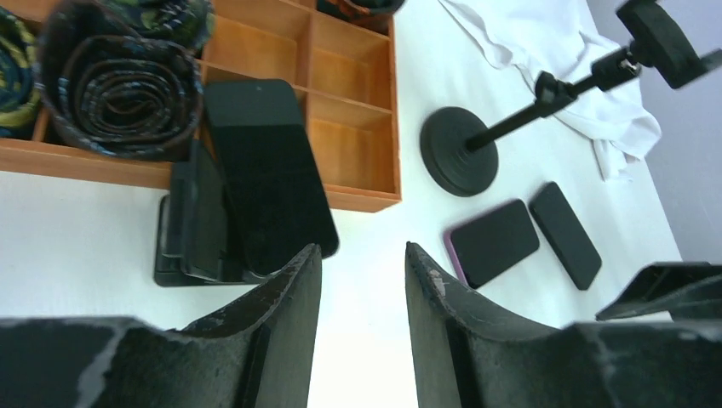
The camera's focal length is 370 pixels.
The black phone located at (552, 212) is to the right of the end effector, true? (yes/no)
Yes.
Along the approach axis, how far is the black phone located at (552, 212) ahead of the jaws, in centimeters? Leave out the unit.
22.6
